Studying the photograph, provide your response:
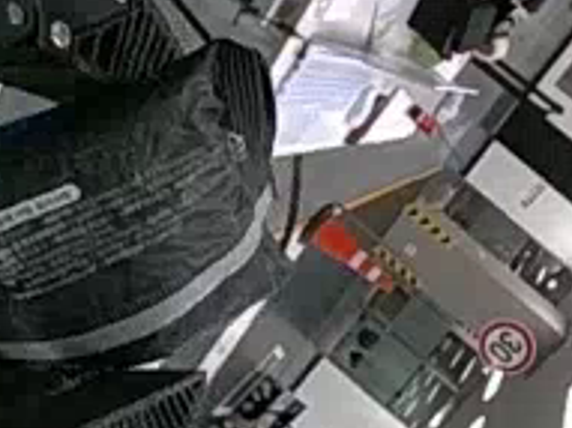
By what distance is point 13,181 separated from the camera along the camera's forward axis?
0.156 m

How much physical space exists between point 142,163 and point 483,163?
921.5 centimetres

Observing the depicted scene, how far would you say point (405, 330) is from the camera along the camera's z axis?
27.274ft

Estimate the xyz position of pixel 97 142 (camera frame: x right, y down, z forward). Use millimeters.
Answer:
(-42, -16, 164)

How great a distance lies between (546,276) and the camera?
28.576ft

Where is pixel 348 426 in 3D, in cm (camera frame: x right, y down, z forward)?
(88.0, 298.8, 897.1)

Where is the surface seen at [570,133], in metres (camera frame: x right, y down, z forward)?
(3.871, -1.131, 8.379)

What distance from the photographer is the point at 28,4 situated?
0.154 meters

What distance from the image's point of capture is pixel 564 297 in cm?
853.6

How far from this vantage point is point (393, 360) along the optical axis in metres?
8.571

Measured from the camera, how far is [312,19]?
1104mm

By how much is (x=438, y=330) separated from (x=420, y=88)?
23.431ft

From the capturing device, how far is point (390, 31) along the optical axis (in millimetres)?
1421

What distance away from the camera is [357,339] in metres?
8.526
